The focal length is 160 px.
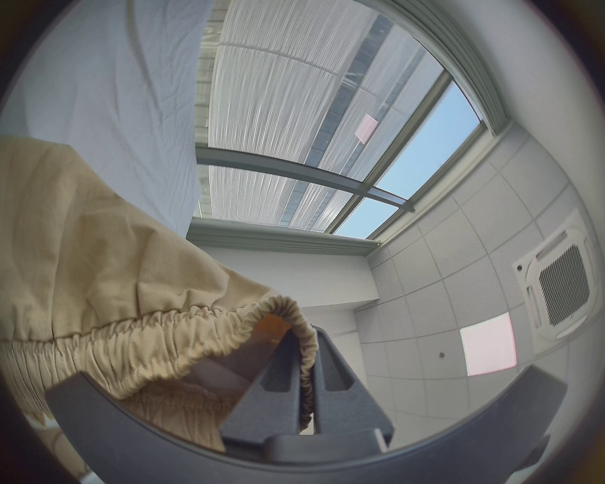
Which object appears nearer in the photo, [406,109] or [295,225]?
[406,109]

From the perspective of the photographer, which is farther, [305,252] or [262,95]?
[305,252]

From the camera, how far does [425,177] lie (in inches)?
67.73

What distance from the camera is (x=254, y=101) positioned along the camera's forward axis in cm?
89.1

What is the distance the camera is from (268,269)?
2.065 meters

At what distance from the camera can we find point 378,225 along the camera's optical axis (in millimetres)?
2554

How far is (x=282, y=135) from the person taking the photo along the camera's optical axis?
116.5 cm

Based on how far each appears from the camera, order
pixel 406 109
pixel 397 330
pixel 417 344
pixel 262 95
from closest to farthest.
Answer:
pixel 262 95 → pixel 406 109 → pixel 417 344 → pixel 397 330

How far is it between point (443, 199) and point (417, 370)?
240.1cm

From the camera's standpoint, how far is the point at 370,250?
278.0 cm

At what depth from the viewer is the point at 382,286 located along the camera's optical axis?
252.2 cm

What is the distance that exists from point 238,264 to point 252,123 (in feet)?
5.016

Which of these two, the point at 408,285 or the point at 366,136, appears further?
the point at 408,285

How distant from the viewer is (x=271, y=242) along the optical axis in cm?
203.2

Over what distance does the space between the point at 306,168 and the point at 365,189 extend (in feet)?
2.314

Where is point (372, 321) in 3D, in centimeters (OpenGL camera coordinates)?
(127.1, -141.8, -262.7)

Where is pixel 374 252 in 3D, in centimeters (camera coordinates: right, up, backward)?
(129.5, -18.2, -277.0)

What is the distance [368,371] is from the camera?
2475 millimetres

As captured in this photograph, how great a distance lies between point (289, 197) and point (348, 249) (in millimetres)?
1394

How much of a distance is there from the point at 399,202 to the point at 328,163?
1147 millimetres

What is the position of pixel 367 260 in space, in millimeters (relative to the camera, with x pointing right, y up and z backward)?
(1214, -328, -2891)

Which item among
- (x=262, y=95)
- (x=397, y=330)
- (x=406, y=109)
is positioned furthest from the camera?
(x=397, y=330)

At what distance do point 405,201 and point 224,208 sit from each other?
7.660ft
